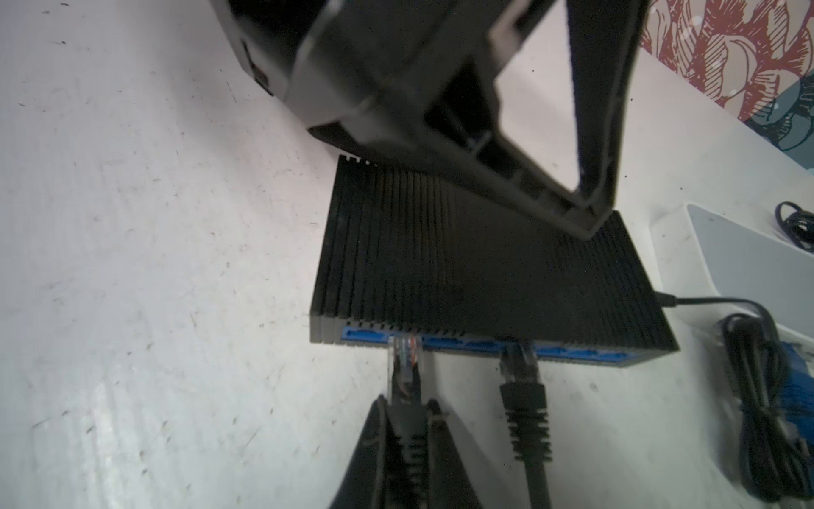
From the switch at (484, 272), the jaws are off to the left as seen in the photo.
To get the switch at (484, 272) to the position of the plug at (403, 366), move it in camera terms 31 millimeters left, 28 millimeters down and 16 millimeters back.
